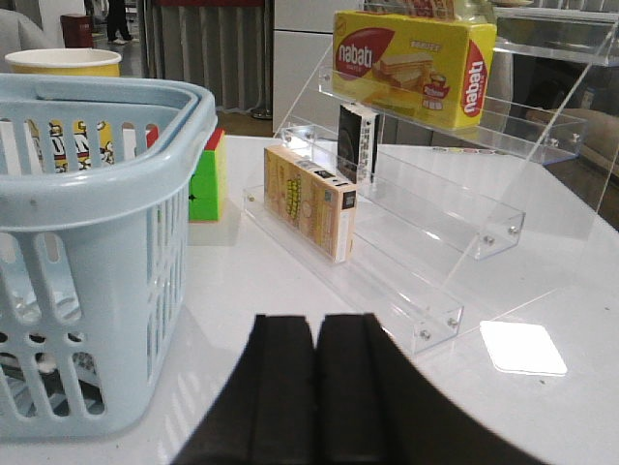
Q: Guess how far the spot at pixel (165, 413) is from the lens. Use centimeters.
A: 32.0
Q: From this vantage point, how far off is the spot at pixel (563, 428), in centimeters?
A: 32.0
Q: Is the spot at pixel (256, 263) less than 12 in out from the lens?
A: no
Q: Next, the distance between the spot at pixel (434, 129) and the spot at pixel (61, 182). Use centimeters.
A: 35.6
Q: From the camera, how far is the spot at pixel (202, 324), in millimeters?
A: 405
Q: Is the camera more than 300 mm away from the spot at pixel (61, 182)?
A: no
